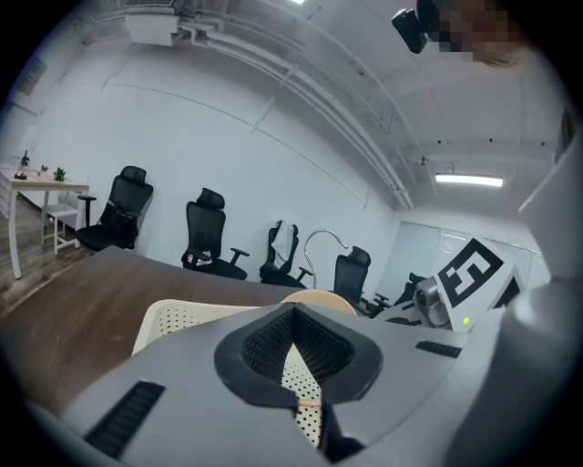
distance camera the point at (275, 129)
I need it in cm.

163.0cm

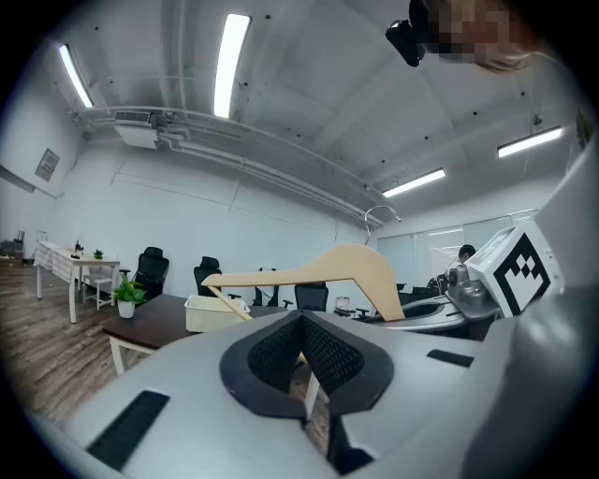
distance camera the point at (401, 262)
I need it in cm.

297.8cm

